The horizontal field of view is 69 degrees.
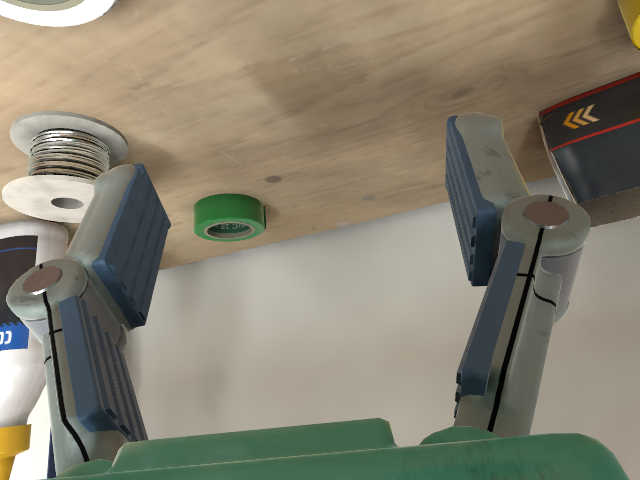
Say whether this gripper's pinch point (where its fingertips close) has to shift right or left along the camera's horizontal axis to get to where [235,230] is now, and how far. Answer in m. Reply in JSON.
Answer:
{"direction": "left", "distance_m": 0.057}

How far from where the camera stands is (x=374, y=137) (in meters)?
0.26

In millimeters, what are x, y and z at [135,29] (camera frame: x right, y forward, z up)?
(-67, 168, 76)

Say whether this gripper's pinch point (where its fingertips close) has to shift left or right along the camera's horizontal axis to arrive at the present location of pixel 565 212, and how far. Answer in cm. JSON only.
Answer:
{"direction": "right", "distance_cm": 5.1}

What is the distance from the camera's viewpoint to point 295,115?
0.23 meters

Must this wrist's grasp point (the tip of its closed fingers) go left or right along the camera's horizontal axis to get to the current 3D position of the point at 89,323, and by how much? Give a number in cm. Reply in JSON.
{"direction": "left", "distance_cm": 3.7}

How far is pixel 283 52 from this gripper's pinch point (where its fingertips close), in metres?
0.09

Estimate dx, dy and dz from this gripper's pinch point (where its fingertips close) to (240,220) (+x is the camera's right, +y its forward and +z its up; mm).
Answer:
(-47, 183, -1)

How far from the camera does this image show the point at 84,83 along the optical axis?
7.57 inches

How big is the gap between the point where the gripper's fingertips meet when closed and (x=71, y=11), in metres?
0.09

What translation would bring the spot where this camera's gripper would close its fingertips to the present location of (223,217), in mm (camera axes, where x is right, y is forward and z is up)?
(-57, 177, 1)

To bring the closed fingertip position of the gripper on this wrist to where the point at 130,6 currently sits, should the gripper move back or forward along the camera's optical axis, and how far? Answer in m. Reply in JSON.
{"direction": "forward", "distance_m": 0.032}

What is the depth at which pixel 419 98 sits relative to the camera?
0.743 ft

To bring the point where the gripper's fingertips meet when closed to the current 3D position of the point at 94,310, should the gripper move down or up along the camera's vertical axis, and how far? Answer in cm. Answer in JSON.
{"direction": "down", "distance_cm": 2.9}

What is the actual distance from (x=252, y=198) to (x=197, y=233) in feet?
0.15

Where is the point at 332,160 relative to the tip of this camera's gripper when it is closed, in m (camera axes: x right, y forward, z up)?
(0.014, 0.153, 0.034)

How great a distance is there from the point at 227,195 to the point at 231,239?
1.85 inches

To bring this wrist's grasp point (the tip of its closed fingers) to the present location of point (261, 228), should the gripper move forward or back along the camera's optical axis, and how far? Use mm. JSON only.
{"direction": "forward", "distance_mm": 202}

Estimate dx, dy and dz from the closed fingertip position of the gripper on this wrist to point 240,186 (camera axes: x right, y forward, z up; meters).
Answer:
(-0.046, 0.175, 0.021)

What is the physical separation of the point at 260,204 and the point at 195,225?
47mm
